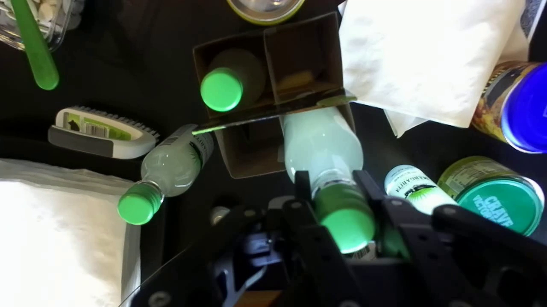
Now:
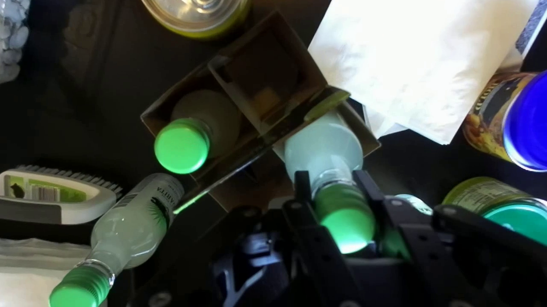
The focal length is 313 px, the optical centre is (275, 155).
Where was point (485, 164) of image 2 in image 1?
[484, 145]
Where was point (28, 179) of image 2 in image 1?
[83, 117]
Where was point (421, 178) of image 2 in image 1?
[424, 152]
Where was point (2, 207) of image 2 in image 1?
[63, 137]
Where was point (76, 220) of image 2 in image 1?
[124, 155]
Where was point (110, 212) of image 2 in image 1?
[155, 150]
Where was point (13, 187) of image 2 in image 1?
[70, 123]
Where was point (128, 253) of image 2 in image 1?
[173, 183]
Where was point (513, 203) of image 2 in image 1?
[502, 178]
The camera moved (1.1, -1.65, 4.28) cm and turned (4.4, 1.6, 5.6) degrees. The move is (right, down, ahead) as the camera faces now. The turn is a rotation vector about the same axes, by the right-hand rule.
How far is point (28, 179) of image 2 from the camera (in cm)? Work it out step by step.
In image 1: (83, 117)
Lens distortion: small
With the camera's turn undone = (83, 117) rotated by (-4.4, -1.6, -5.6) degrees = (70, 160)
Shift in x = 70 - 28 = 42 px
Pixels from centre = 70 - 275 = -205 px
Depth = (focal length * move right - pixels from centre * move ahead) / shift = (313 * 1.1 - (-205) * 4.28) / 42 = (344.3 - (-877.4)) / 42 = 1221.7 / 42 = 29.1 cm
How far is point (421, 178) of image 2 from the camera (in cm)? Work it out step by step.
In image 1: (424, 152)
Lens distortion: small
With the camera's turn undone = (424, 152) rotated by (-4.4, -1.6, -5.6) degrees = (414, 162)
Shift in y = 162 - 178 = -16 px
Pixels from centre = 162 - 155 = 7 px
Depth = (focal length * move down - pixels from centre * move ahead) / shift = (313 * (-1.65) - 7 * 4.28) / (-16) = (-516.45 - 29.96) / (-16) = -546.41 / (-16) = 34.2 cm
